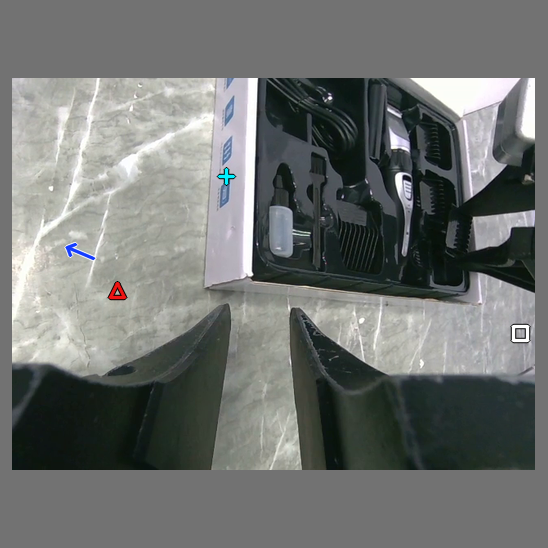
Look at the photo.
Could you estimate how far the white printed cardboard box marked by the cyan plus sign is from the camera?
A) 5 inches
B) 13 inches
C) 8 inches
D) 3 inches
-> C)
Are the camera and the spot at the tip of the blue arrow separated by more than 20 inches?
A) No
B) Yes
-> A)
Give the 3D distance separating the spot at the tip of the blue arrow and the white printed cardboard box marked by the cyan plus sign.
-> 4 inches
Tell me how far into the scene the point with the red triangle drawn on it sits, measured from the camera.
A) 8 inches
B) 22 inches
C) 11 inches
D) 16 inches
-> A)
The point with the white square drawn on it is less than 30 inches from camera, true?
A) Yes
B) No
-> A)
